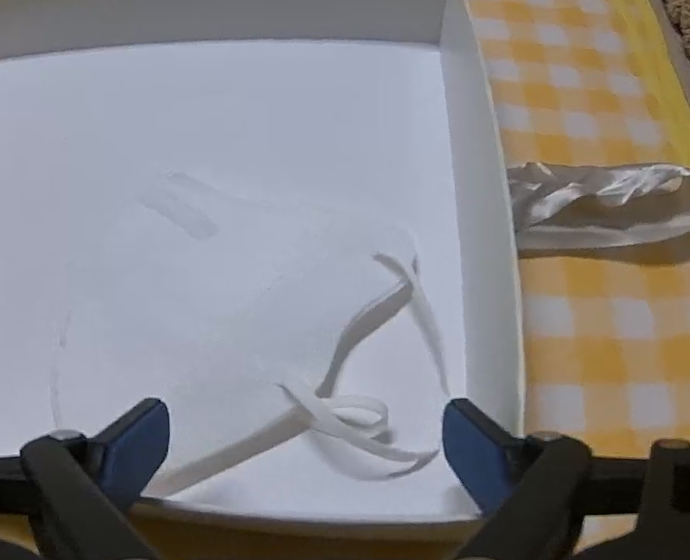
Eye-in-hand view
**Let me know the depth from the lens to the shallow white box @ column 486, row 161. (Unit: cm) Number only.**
20.9

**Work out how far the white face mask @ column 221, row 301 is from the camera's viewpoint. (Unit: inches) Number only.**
8.4

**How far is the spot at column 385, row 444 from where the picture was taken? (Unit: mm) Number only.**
190

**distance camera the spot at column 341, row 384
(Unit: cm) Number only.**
20.2

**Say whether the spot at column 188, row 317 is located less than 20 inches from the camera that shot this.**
yes

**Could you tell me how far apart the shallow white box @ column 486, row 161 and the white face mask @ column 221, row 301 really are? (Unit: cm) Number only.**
11.2

